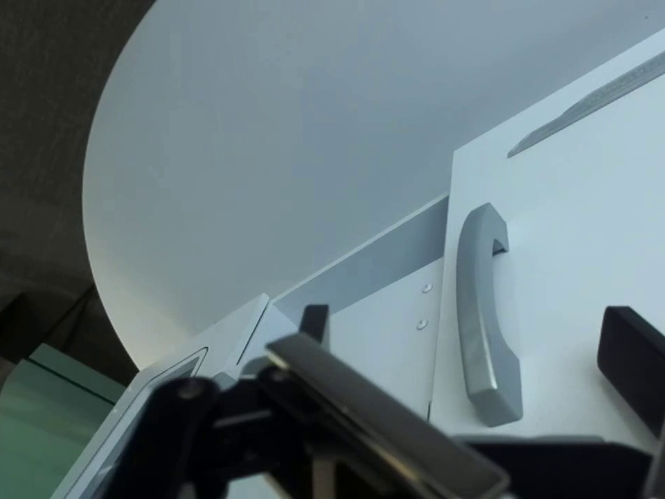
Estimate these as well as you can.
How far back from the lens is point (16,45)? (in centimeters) 135.3
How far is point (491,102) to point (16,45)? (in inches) 54.2
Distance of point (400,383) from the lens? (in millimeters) 266
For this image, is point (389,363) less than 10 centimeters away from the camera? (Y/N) N
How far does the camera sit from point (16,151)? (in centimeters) 156.2
